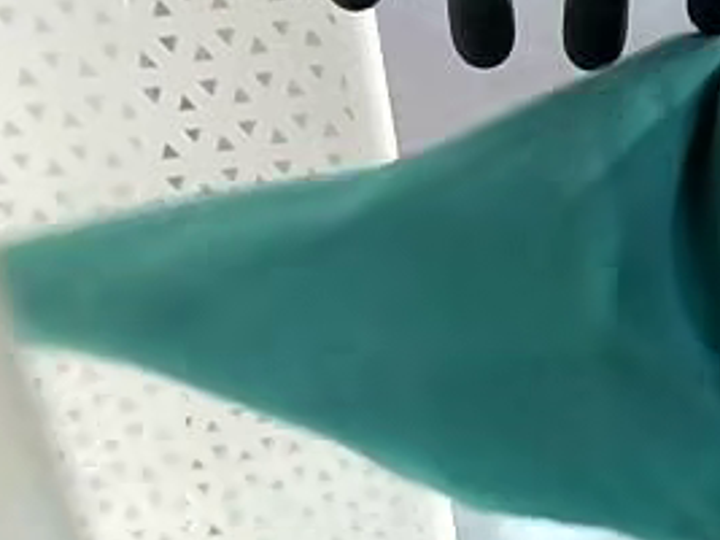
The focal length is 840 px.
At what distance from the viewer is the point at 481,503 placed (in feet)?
0.495

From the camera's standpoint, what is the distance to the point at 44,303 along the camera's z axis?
0.163 m

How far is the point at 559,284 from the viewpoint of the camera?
13.6 cm

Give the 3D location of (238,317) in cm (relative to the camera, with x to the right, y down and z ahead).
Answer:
(-2.0, 0.8, 15.4)

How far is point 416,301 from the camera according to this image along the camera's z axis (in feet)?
0.476

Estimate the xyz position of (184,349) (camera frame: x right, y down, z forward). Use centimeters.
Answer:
(-2.9, 1.3, 15.8)

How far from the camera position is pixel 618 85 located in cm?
13.3

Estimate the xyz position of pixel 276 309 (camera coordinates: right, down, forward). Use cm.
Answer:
(-1.4, 0.6, 15.2)

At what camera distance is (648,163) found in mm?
129

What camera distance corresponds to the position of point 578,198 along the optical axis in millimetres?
132

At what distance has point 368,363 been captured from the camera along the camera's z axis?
15.0cm

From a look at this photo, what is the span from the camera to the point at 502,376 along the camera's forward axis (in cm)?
14.4

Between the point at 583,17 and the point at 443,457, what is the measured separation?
4.20 inches

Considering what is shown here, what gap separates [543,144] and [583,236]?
0.017m
